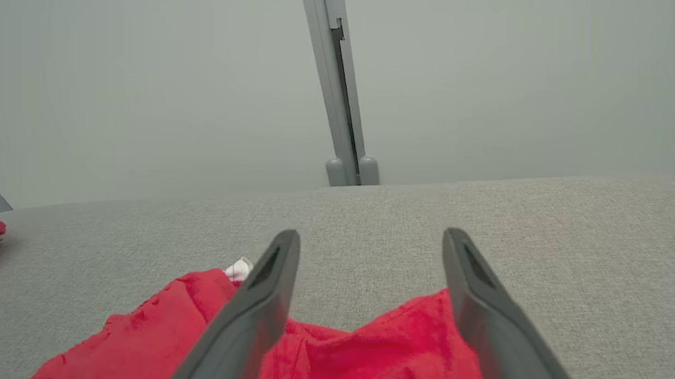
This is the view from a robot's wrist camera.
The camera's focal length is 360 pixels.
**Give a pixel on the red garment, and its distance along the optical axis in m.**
<365, 374>, 0.17 m

